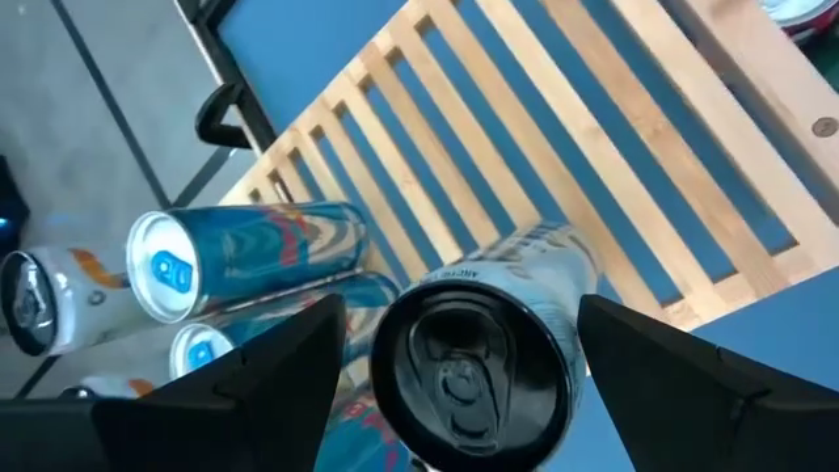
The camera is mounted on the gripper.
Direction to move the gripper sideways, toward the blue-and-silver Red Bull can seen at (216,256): left.
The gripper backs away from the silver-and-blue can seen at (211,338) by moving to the right.
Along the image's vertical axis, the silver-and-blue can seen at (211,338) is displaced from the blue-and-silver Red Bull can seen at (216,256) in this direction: down.
